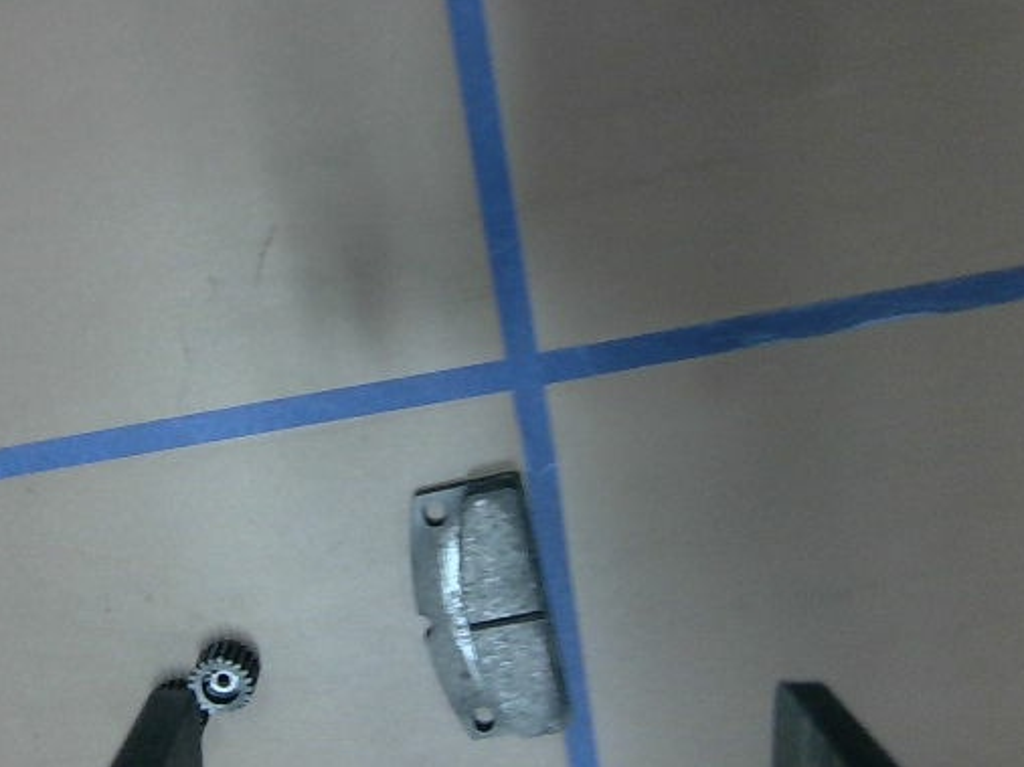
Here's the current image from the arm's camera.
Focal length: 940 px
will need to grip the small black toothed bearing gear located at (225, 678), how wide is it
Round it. Approximately 2 centimeters.
